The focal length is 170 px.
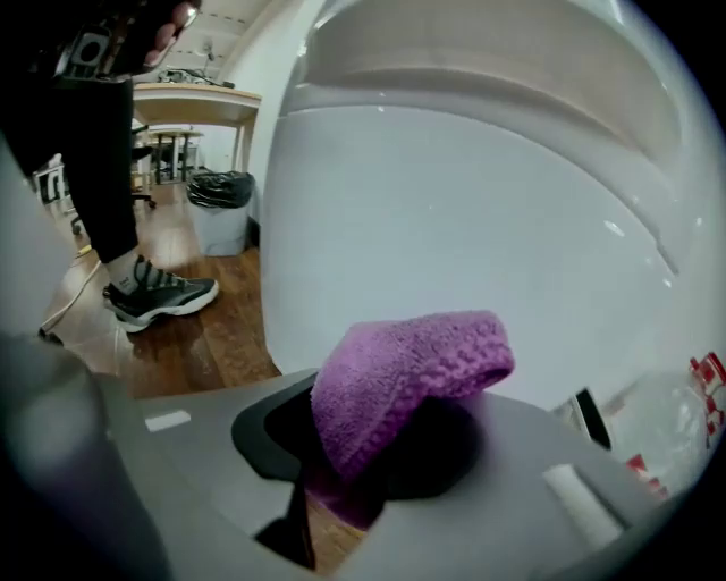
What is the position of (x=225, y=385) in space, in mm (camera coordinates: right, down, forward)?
(-267, 195, 256)

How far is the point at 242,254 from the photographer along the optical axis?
0.581 meters

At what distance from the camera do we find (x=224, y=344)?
31.7 cm

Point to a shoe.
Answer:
(159, 295)

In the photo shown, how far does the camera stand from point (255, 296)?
17.85 inches

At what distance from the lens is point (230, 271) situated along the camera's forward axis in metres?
0.496

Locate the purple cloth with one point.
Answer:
(408, 375)

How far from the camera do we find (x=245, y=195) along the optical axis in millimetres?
474

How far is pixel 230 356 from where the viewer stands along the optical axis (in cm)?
30.3

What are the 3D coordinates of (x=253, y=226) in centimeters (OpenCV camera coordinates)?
(-44.8, -25.1, 62.7)

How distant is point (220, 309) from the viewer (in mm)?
380

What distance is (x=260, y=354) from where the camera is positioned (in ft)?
1.094
